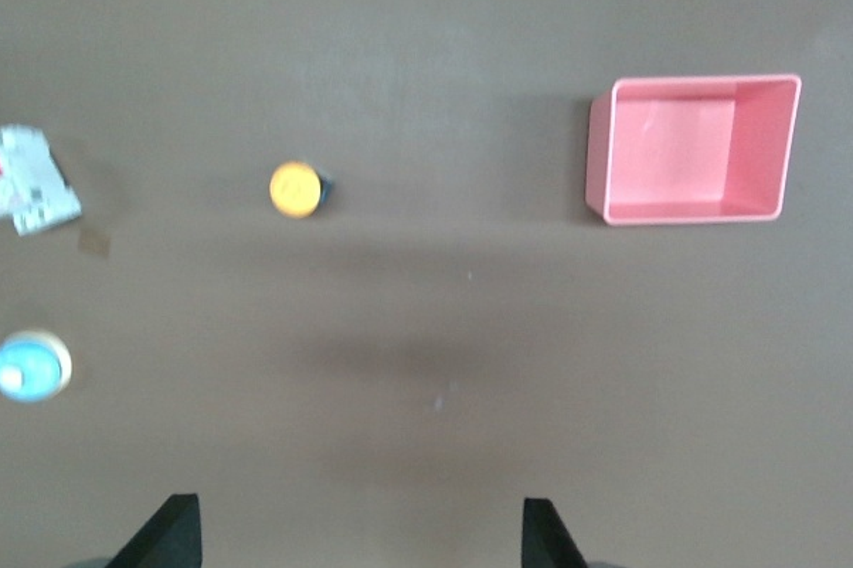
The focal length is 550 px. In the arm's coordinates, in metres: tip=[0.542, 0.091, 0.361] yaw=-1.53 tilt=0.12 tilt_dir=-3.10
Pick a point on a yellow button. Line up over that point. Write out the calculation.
Yellow button: pixel (294, 182)
Going straight down, the gripper lands at: (387, 284)
Gap right in the picture ~ -0.069 m
Gap up in the picture ~ 0.096 m
Picture right, in the arm's axes = (cos(yaw), sin(yaw)) = (cos(-1.53), sin(-1.53)) = (0.041, -0.999)
Picture up, in the arm's axes = (-sin(yaw), cos(yaw)) = (0.999, 0.041)
Move = gap right * picture right + gap up * picture up = -0.069 * (0.041, -0.999) + 0.096 * (0.999, 0.041) = (0.093, 0.073) m
Target = tip + move = (0.542, 0.091) + (0.093, 0.073) = (0.635, 0.164) m
Length of the move = sqrt(0.093**2 + 0.073**2) = 0.118 m
Lined up before the move (within 0.02 m)? 0.118 >= 0.02, so no
